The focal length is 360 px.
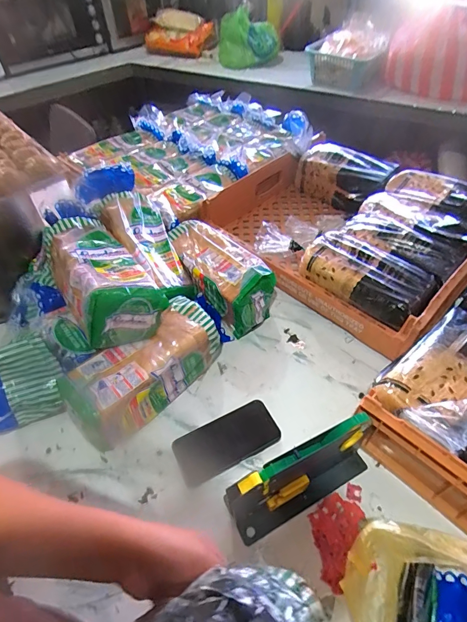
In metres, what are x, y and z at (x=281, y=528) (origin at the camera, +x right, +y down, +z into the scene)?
(0.068, 0.311, 0.512)

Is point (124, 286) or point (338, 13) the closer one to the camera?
point (124, 286)

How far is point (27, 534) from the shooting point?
1.033 ft

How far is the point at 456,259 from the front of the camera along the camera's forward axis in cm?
68.8

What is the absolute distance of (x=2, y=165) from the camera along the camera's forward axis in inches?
22.64

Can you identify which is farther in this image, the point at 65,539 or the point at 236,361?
the point at 236,361

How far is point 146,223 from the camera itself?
74.9cm

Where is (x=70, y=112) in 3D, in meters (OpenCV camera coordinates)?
(-0.655, -0.795, 1.434)

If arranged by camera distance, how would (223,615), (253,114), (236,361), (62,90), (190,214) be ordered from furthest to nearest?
(62,90) → (253,114) → (190,214) → (236,361) → (223,615)

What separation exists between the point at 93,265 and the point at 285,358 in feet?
1.278

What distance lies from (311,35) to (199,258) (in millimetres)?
2142

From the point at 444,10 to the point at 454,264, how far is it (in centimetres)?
133.9

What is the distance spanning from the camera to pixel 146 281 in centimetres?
59.5

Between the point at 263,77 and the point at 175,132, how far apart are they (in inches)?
60.63

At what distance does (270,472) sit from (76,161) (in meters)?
1.037

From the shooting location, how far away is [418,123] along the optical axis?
1.781 meters

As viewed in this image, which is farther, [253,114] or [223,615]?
[253,114]

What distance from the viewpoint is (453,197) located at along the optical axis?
2.679 feet

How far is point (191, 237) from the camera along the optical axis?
77.6 centimetres

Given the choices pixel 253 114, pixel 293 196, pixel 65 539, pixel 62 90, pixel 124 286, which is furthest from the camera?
pixel 62 90

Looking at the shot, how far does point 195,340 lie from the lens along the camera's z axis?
2.033ft

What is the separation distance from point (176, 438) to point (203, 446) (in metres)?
0.047

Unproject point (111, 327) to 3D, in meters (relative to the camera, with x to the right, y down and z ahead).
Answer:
(-0.194, 0.026, 0.568)
